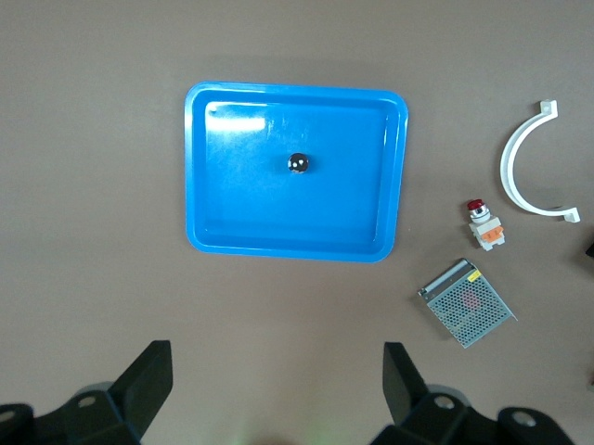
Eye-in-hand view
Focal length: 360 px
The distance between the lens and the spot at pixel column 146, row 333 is 652 millimetres.
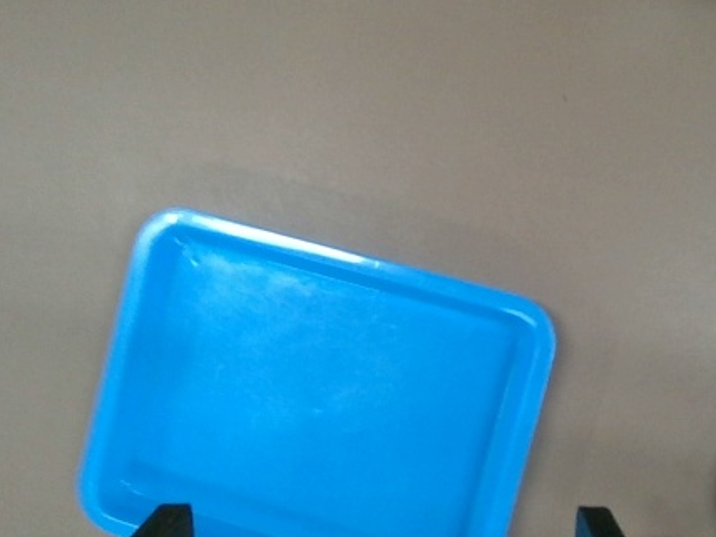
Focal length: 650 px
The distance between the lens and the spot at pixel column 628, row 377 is 485 millimetres.
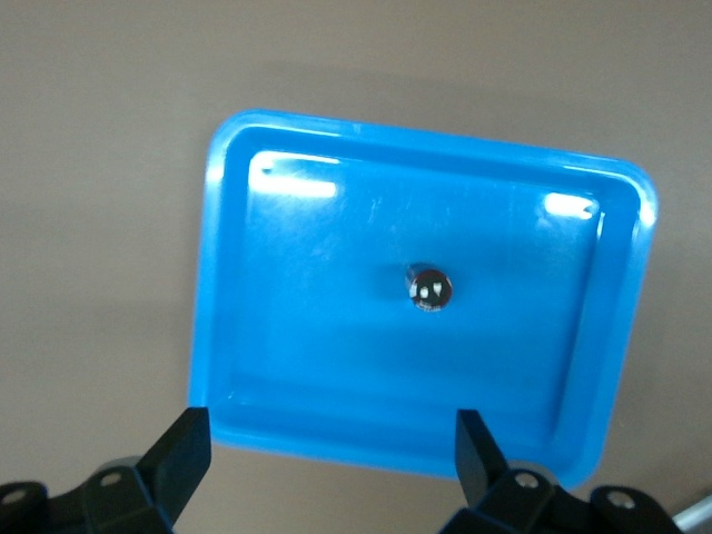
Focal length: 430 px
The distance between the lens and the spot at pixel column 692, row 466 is 374 millimetres.
